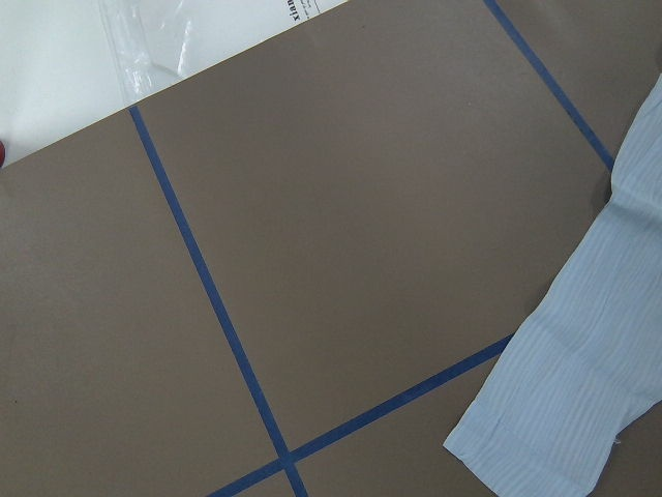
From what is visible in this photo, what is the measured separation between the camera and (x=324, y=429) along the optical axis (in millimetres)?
426

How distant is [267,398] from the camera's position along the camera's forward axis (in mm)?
436

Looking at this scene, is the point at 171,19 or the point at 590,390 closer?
the point at 590,390

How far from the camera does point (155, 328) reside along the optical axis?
46.0 centimetres

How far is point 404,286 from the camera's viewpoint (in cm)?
45.3

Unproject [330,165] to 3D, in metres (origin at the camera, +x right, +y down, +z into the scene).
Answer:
(-0.001, -0.088, 0.491)

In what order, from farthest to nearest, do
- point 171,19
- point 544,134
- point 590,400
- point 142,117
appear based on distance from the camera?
point 171,19 > point 142,117 > point 544,134 > point 590,400

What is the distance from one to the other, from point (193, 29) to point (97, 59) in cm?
14.0

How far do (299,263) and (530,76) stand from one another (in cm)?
30.8

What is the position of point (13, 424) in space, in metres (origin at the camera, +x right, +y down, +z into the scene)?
(-0.296, 0.161, 0.446)

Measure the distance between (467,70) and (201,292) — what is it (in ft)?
1.167

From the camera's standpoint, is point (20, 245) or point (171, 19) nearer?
point (20, 245)

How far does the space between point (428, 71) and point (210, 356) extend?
1.197ft

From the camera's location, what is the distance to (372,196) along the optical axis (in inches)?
18.84

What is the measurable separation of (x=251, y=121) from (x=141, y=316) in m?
0.228

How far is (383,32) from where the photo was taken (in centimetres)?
52.6

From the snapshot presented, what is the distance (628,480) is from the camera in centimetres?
39.7

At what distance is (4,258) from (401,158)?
1.373 ft

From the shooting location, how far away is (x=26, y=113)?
0.652 meters

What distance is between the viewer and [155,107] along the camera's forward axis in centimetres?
52.4

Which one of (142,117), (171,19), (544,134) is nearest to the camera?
(544,134)

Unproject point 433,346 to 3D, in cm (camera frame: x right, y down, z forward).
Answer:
(9.3, 8.6, 43.7)

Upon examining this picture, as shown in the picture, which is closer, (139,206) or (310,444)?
(310,444)
